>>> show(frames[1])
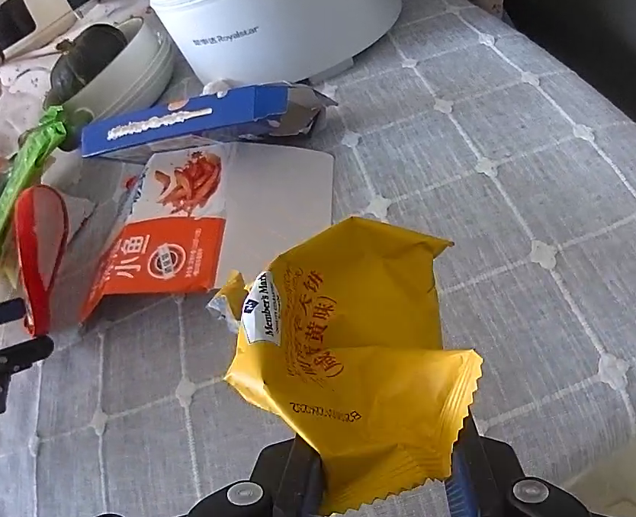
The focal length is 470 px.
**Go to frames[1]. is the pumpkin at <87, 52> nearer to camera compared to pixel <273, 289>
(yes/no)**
no

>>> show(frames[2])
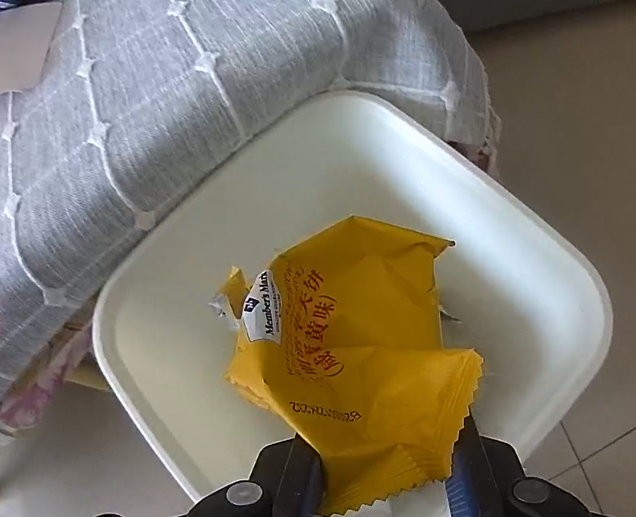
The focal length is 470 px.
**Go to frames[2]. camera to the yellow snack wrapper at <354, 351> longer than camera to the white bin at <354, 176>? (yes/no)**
no

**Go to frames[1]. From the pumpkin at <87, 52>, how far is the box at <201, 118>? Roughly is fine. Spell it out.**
eleven inches

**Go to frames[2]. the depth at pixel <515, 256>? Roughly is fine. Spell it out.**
ten inches

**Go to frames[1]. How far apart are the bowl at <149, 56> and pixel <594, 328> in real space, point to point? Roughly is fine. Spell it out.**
nineteen inches

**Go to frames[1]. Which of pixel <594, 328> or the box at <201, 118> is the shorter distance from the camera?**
pixel <594, 328>

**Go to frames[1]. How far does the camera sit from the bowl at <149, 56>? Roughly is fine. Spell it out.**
eighteen inches

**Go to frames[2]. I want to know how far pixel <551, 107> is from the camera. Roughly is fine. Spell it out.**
twenty-one inches

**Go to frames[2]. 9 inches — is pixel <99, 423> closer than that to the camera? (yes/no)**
no

